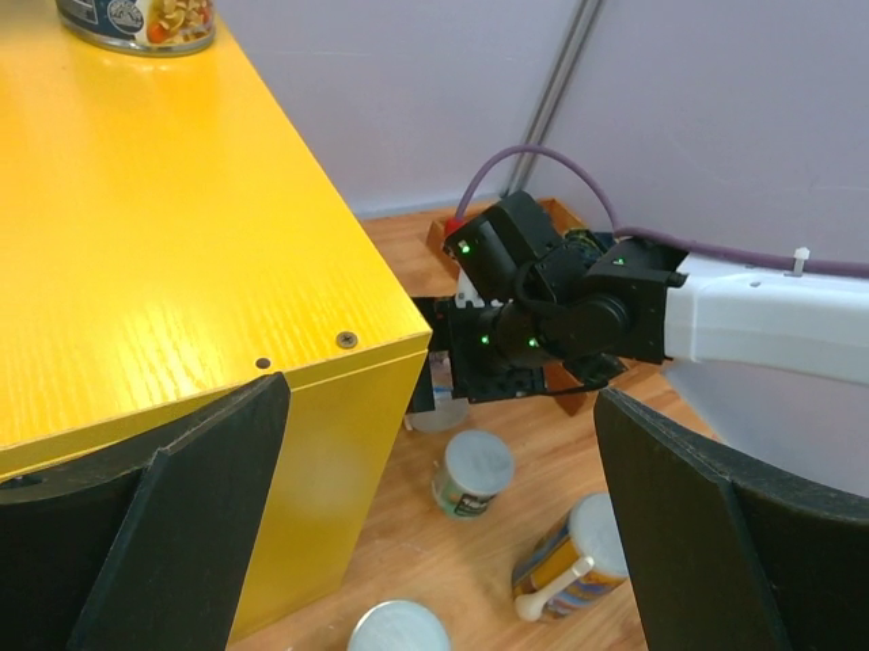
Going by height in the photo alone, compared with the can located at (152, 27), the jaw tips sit lower.
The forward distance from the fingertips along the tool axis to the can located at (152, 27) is 233 mm.
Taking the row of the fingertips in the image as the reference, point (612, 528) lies below it.
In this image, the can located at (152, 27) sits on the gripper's left.
